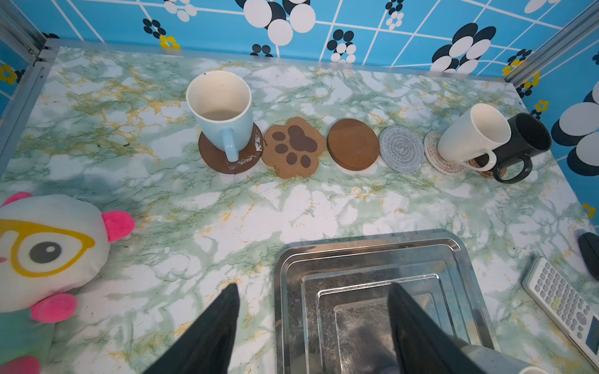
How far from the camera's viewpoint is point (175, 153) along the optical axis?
375mm

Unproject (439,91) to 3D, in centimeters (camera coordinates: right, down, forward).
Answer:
(34.3, -20.8, 55.5)

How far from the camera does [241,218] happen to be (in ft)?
1.156

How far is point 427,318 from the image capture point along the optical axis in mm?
73

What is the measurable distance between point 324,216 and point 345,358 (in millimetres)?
195

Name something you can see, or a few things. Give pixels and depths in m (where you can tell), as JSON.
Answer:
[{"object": "marble worktop", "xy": [324, 207], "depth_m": 0.383}, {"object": "scuffed brown disc", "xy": [226, 162]}]

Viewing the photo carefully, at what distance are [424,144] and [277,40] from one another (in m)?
0.406

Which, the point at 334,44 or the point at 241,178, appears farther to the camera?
the point at 334,44

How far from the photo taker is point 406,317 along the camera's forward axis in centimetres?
7.7

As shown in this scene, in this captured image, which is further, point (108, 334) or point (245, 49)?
point (245, 49)

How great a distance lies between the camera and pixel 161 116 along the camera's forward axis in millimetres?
395

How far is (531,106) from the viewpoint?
642mm

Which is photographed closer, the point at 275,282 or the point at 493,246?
the point at 275,282

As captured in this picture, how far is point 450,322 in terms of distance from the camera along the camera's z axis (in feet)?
1.132

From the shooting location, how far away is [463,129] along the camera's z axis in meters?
0.391

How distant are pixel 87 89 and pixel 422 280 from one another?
2.263 feet

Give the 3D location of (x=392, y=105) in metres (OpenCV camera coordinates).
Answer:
(0.198, -0.158, 0.505)

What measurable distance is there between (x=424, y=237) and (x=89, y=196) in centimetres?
56.4
